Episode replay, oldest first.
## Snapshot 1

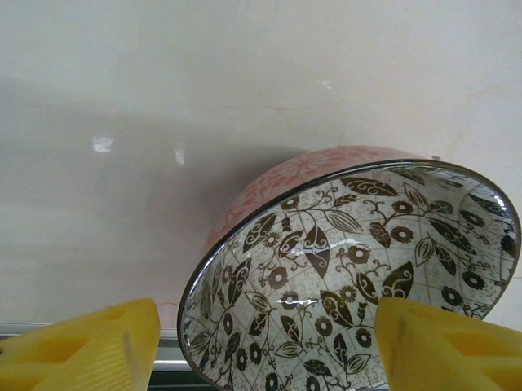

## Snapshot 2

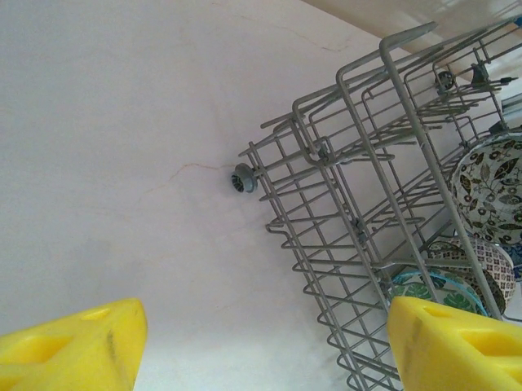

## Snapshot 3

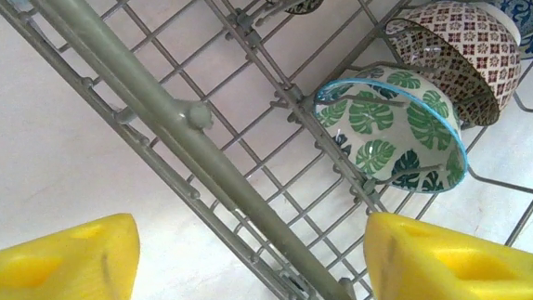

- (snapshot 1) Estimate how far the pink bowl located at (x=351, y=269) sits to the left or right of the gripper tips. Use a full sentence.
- Relative to the jaws, the side-to-side position of the pink bowl located at (x=351, y=269) is 4.2 centimetres right.
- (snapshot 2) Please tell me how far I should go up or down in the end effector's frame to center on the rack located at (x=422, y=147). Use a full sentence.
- On the wrist cam picture, the rack located at (x=422, y=147) is away from where the fingers aim, vertically, by 1.8 centimetres up.
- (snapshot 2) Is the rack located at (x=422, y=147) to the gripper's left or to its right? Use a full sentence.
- Compared with the jaws, the rack located at (x=422, y=147) is off to the right.
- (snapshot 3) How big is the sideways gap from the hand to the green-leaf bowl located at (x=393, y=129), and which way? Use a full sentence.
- The sideways correction needed to align the end effector with the green-leaf bowl located at (x=393, y=129) is 13.2 centimetres right.
